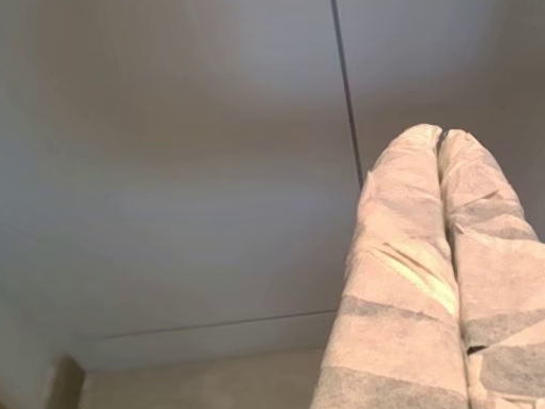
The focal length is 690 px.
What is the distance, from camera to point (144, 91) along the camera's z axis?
27.39 inches

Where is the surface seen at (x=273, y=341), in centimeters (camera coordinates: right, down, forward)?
(0.2, 20.7, 108.3)

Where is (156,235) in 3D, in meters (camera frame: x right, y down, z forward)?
(-0.137, 0.036, 0.867)

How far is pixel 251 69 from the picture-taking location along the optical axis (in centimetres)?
67.9

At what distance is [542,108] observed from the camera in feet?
2.381

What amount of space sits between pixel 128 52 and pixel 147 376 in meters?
0.612

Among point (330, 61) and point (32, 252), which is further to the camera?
point (32, 252)

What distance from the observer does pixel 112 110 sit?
0.713 m

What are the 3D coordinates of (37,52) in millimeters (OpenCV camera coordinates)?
(-208, -137, 657)

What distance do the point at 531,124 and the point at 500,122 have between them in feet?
0.125

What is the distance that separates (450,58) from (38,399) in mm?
691

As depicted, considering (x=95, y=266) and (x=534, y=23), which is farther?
(x=95, y=266)

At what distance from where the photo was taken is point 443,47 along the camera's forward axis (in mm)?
662

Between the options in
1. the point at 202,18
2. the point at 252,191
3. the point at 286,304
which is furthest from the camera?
the point at 286,304

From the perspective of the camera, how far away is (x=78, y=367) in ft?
3.582

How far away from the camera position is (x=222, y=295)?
0.975 m

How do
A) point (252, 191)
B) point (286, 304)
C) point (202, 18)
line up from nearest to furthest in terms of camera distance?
point (202, 18), point (252, 191), point (286, 304)

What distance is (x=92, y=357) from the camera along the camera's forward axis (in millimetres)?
1074

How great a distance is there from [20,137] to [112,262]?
22.3 cm

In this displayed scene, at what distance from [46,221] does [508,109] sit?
20.95 inches

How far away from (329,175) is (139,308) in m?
0.354

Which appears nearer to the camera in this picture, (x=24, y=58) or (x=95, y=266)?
(x=24, y=58)

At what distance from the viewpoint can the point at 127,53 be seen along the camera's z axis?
2.169 ft
